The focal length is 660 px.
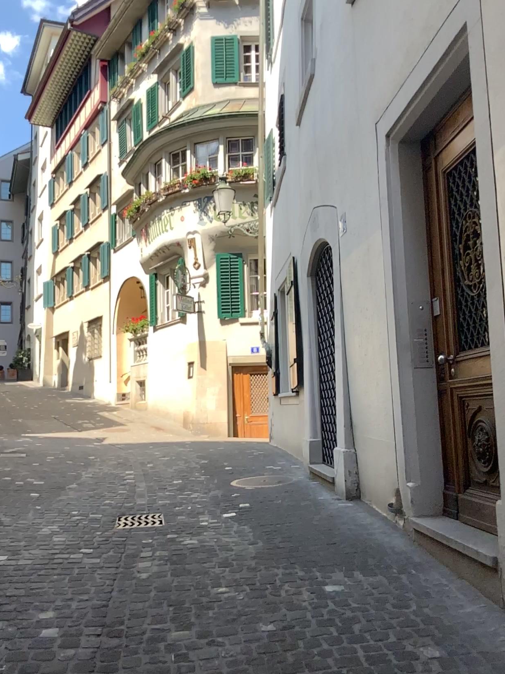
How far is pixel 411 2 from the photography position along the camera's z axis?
162 inches

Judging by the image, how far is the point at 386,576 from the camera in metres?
3.61

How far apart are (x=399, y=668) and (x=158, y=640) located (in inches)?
41.2

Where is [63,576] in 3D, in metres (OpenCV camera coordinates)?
(-1.09, 1.38, 3.75)

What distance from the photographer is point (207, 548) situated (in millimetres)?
4324

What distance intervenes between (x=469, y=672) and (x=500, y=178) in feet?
6.69

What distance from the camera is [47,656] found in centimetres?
276

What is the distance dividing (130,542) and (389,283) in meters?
2.54

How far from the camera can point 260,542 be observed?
4.43 m

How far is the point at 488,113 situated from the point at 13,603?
333 cm

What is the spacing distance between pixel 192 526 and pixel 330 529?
40.7 inches

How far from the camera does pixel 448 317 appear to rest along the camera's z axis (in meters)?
4.18

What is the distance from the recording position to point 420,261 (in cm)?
459

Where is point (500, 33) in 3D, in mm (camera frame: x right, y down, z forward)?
(1097, -1341, 2951)

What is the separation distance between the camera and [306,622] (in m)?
3.04

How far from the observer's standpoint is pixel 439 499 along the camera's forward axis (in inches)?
173

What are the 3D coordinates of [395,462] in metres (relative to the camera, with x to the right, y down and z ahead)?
(1.01, 0.88, 4.65)

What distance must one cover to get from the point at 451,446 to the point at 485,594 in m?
1.09
